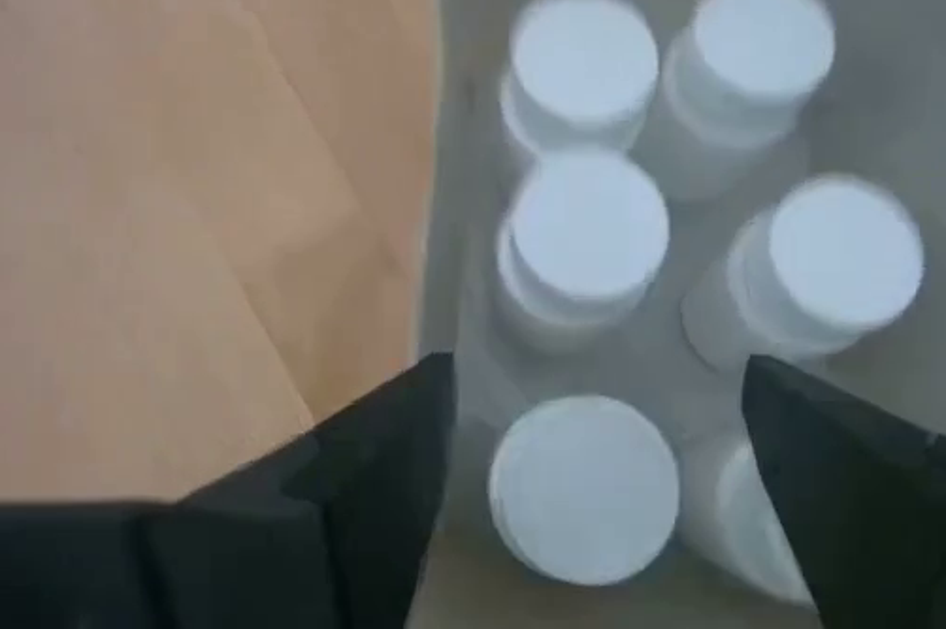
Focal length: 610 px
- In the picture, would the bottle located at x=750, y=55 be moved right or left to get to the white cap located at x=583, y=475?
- Left
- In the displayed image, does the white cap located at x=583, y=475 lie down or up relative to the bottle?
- Down
